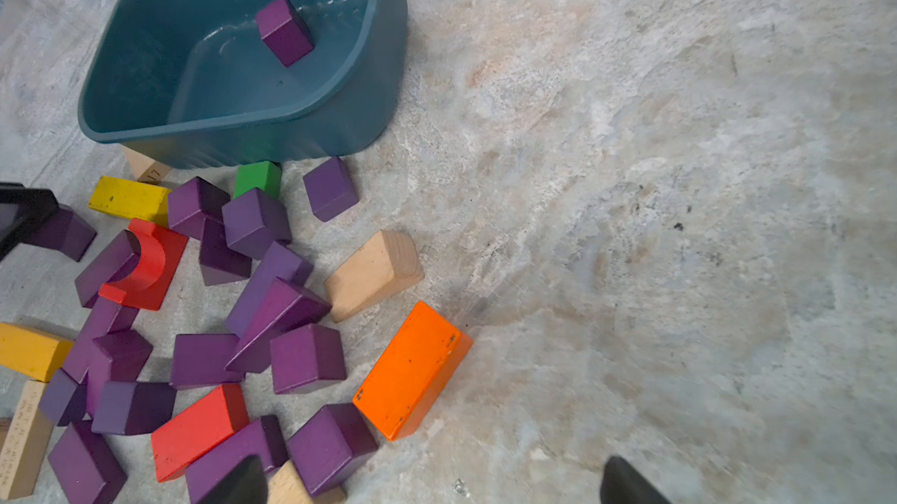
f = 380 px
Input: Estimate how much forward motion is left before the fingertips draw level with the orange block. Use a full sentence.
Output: The forward distance from the fingertips along the approach axis to the orange block is 9.9 centimetres.
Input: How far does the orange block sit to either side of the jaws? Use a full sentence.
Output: Seen from the wrist camera, the orange block is offset from the fingertips by 1.9 centimetres left.
